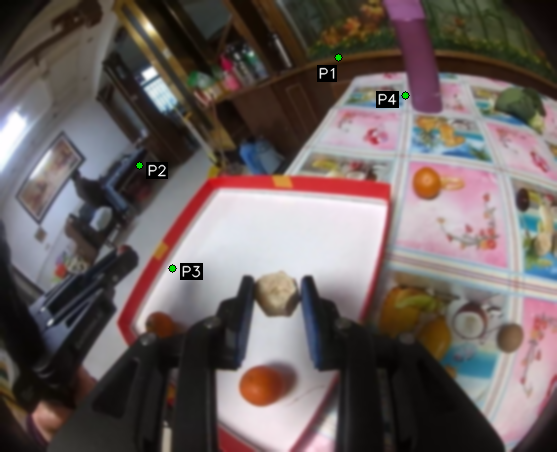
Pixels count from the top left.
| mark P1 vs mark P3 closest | Mark P3 |
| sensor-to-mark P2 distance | 2.868 m |
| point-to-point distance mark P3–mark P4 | 0.530 m |
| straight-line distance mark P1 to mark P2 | 3.248 m |
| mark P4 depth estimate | 0.320 m |
